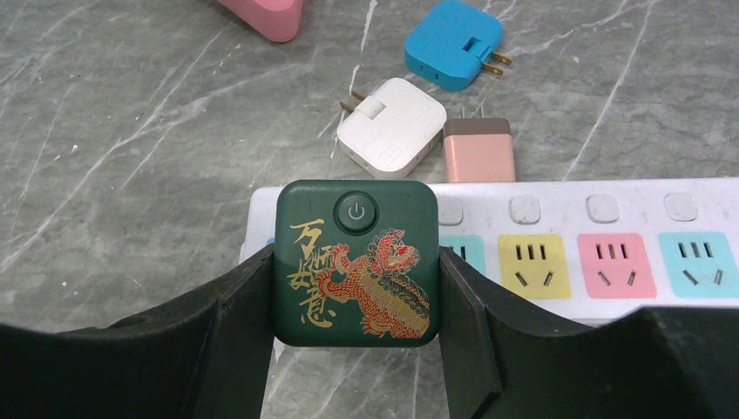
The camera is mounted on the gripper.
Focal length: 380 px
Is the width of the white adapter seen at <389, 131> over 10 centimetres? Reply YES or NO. NO
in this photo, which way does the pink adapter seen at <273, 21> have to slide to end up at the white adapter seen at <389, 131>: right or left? Right
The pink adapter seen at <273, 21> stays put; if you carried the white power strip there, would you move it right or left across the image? Left
